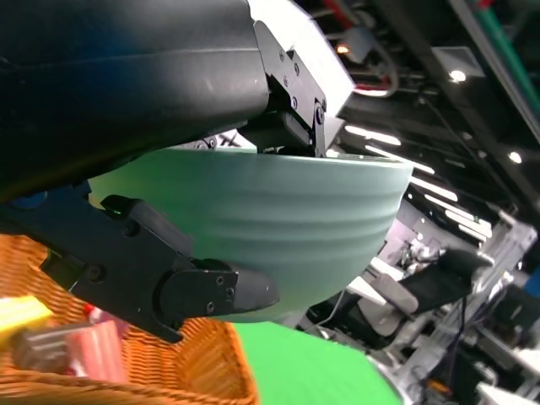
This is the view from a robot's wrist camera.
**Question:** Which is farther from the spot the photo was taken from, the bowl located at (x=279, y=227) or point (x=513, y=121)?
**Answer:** point (x=513, y=121)

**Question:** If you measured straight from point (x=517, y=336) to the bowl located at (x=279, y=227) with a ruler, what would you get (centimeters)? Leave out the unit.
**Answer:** 322.7

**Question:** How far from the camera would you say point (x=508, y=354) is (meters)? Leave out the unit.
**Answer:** 2.509

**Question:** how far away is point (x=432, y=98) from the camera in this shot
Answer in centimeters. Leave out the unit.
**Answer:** 441.2

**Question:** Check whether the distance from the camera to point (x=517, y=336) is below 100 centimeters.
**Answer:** no

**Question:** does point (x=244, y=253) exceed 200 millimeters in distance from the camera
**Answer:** no

